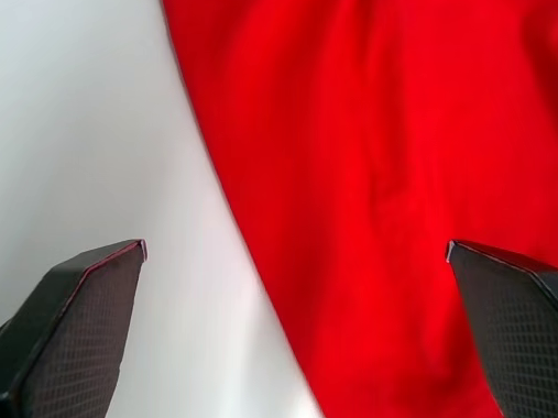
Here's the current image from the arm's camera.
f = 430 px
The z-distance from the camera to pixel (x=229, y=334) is 0.156 m.
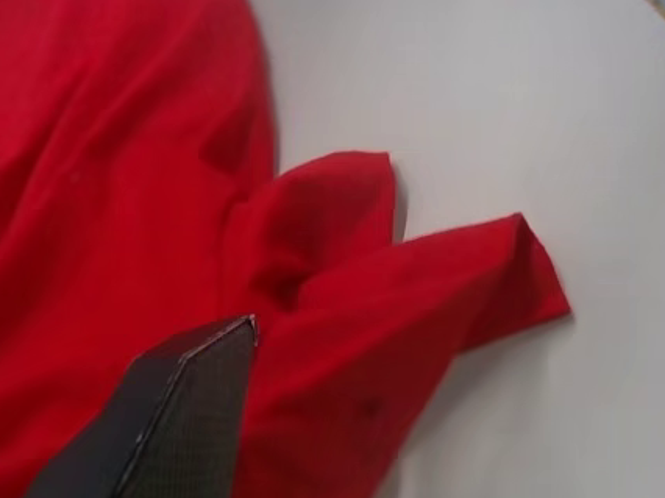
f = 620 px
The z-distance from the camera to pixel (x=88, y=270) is 0.199 m.
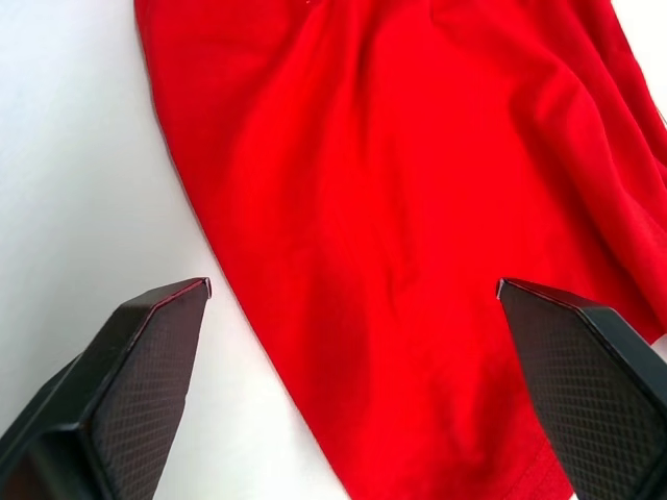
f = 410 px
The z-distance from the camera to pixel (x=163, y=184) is 0.164 m.
